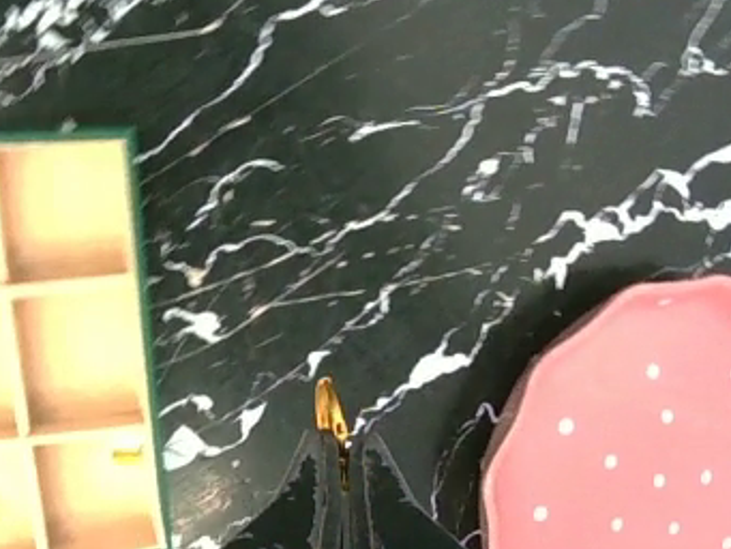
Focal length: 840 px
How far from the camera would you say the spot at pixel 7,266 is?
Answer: 26.9cm
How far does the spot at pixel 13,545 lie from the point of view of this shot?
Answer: 28.2cm
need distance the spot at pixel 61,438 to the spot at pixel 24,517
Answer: 3.5cm
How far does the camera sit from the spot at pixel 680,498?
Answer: 40.1cm
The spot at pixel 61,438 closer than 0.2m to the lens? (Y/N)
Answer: N
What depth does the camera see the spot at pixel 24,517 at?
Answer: 28.3cm
